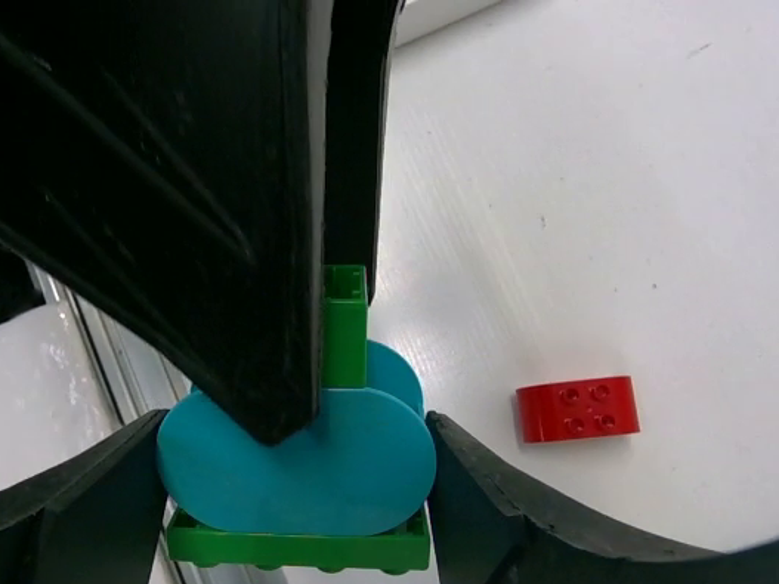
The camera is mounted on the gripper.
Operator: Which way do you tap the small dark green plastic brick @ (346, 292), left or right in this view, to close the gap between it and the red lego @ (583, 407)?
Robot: Right.
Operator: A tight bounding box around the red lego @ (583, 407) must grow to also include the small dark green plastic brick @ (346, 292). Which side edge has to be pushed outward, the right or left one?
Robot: Left.
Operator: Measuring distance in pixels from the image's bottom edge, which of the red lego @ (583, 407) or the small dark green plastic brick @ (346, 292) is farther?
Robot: The small dark green plastic brick.
